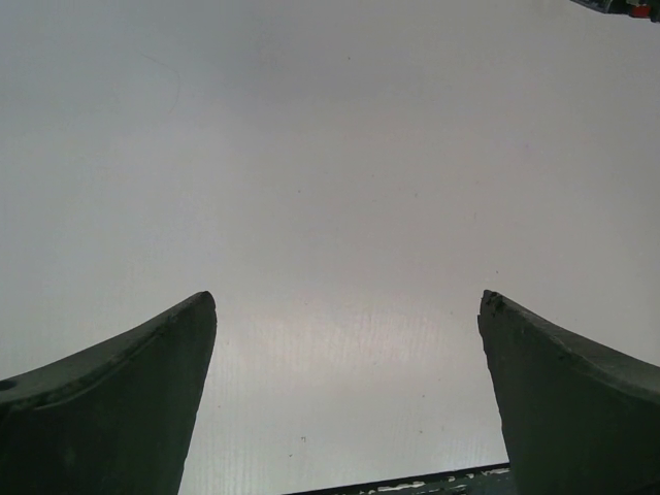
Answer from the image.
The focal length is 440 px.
### 140 mm — is point (364,273) closer than that to the camera?
A. No B. Yes
A

### Could you estimate how far point (522,191) is from the camera?
A. 596 mm B. 165 mm C. 86 mm D. 313 mm
D

### Point (509,286) is it farther from camera than point (292,162)?
A. Yes B. No
A

### Please determine how far apart point (509,286) and point (292,162) are.
A. 102 mm B. 187 mm C. 342 mm D. 56 mm
B

### What distance is there between point (522,191) and point (601,87)?
A. 175 mm B. 318 mm C. 97 mm
C

### What's the depth to point (127,446)?
A. 184 mm B. 92 mm
B

### For the log: distance between point (127,446) and point (364,273)?
A. 214 mm B. 429 mm
A

### Say the depth of point (601,87).
A. 565 mm B. 172 mm C. 312 mm
C

